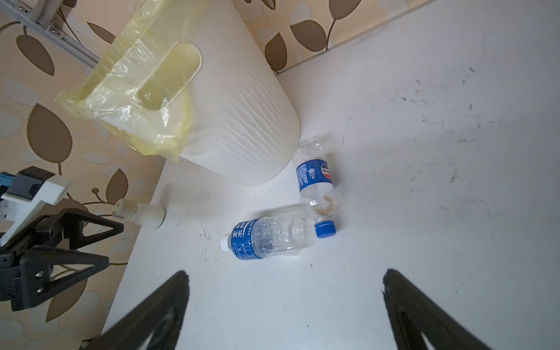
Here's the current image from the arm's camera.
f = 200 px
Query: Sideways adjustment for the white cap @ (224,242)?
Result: left 12.7 cm
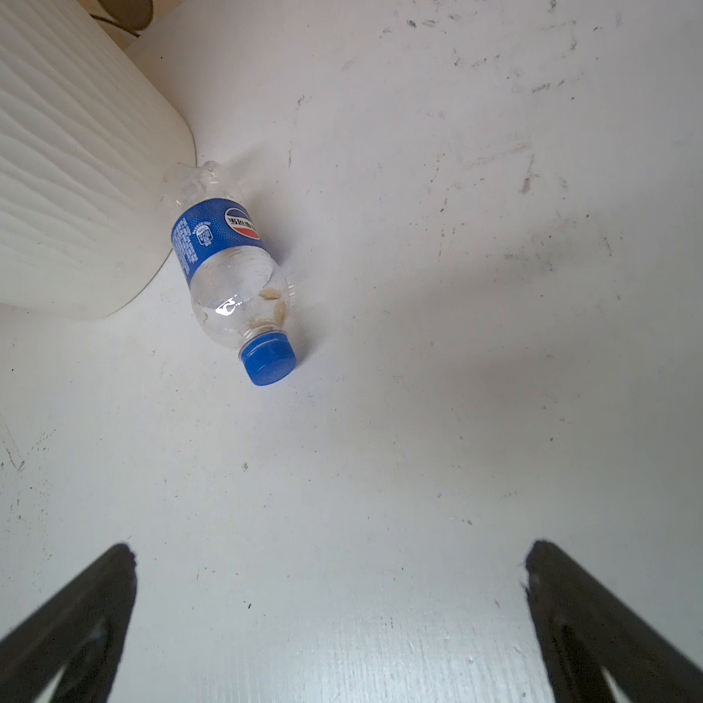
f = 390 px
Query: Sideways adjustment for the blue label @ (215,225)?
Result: left 7.3 cm
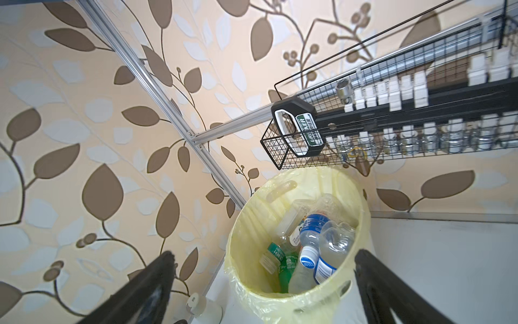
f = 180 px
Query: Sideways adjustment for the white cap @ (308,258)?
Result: right 8.2 cm
